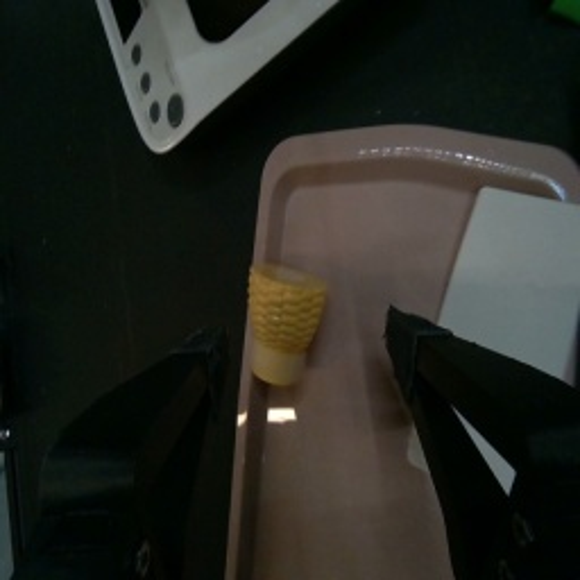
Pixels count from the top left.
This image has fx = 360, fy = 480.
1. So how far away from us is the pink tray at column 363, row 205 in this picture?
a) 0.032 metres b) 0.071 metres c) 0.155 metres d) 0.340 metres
c)
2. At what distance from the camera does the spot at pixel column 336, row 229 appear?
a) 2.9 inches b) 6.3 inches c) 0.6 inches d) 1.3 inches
b)
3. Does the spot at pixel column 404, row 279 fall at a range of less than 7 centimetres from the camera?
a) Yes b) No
b)
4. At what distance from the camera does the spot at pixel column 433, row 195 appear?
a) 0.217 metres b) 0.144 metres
b)
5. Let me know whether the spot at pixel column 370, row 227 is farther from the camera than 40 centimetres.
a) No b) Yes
a)
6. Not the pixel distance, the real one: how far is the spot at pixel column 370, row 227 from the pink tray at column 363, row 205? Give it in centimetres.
0.8 centimetres.
